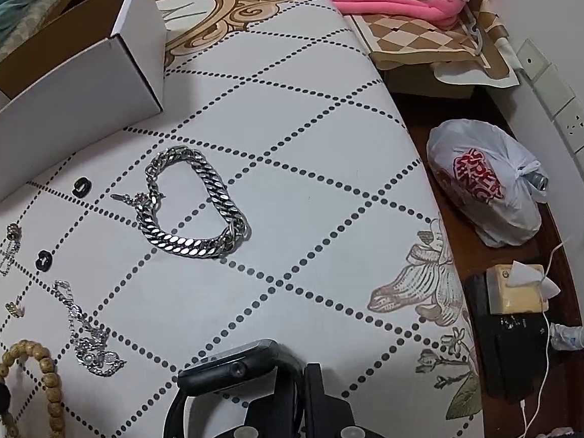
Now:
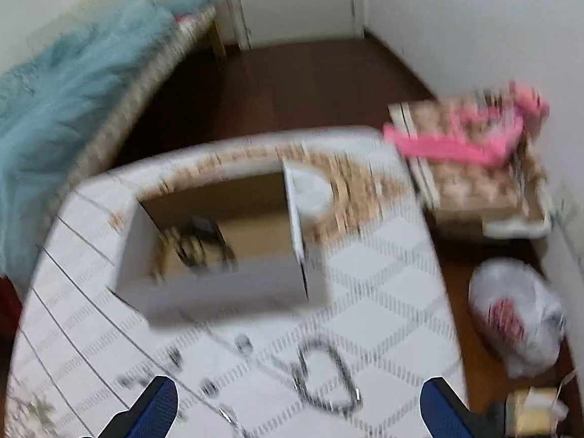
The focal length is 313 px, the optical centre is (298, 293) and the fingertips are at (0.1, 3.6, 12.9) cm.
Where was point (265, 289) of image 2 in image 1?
[103, 112]
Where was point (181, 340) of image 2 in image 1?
[23, 212]
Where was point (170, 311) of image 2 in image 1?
[19, 186]
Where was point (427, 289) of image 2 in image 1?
[351, 74]
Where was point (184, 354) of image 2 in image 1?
[23, 226]
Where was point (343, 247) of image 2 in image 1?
[220, 41]
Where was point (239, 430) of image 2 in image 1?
[76, 313]
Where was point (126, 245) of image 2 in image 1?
out of view
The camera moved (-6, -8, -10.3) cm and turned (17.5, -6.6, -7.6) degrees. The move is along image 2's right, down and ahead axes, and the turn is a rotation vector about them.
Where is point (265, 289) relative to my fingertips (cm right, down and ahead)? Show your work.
In image 1: (103, 112)
Lens distortion: too large to triangulate
Depth ≈ 28.0 cm
Right of the camera = (x - centre x) * depth / focal length = (265 - 298) * 28.0 / 313 = -3.0 cm
Down from the camera = (y - centre y) * depth / focal length = (289 - 293) * 28.0 / 313 = -0.4 cm
From the fingertips = (right, down, depth) - fingertips = (-3.0, -0.4, 28.0) - (0.1, 3.6, 12.9) = (-3.1, -4.0, 15.1) cm
Would the fingertips close on that exact spot? no
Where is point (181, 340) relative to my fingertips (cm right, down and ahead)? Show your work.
In image 1: (23, 212)
Lens distortion: too large to triangulate
Depth ≈ 29.6 cm
Right of the camera ≈ -11.7 cm
Down from the camera ≈ 4.8 cm
From the fingertips = (right, down, depth) - fingertips = (-11.7, 4.8, 29.6) - (0.1, 3.6, 12.9) = (-11.8, 1.2, 16.7) cm
Would the fingertips close on that exact spot? no
